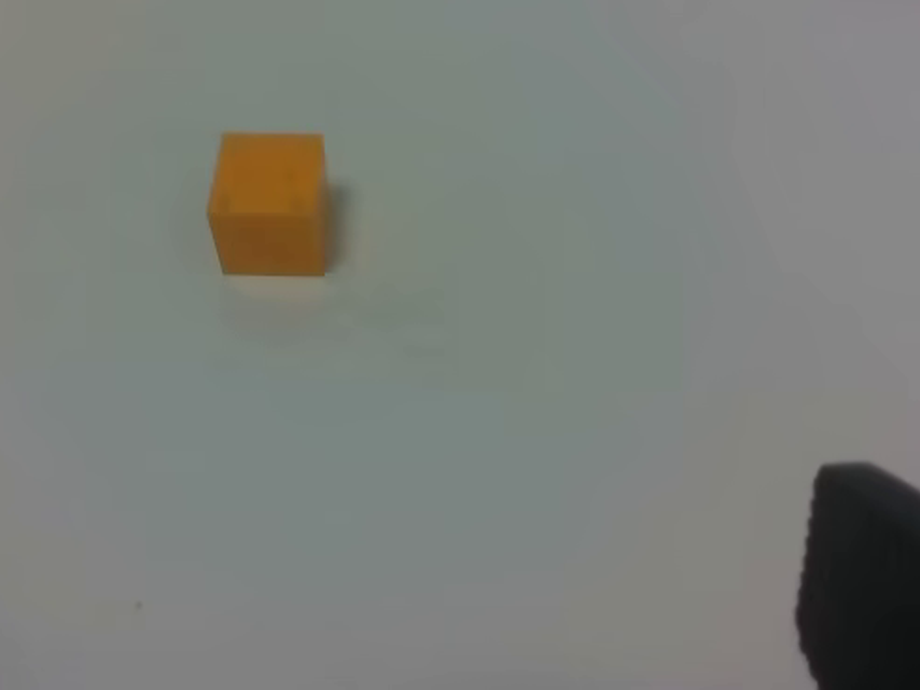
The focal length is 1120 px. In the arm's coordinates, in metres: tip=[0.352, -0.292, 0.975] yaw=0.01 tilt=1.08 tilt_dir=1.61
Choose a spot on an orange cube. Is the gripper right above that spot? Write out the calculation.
Orange cube: at (271, 198)
Where the gripper would land: below the picture
Offset right in the picture ≈ -0.034 m
Offset up in the picture ≈ 0.223 m
Picture right, in the arm's axes = (cos(yaw), sin(yaw)) = (cos(0.01), sin(0.01)) = (1.000, 0.010)
Picture up, in the arm's axes = (-sin(yaw), cos(yaw)) = (-0.010, 1.000)
Move = offset right * picture right + offset up * picture up = -0.034 * (1.000, 0.010) + 0.223 * (-0.010, 1.000) = (-0.036, 0.223) m
Target = tip + move = (0.352, -0.292) + (-0.036, 0.223) = (0.316, -0.069) m
Length of the move = sqrt((-0.036)^2 + 0.223^2) = 0.226 m
Lined up (within 0.02 m)? 0.226 >= 0.02, so no
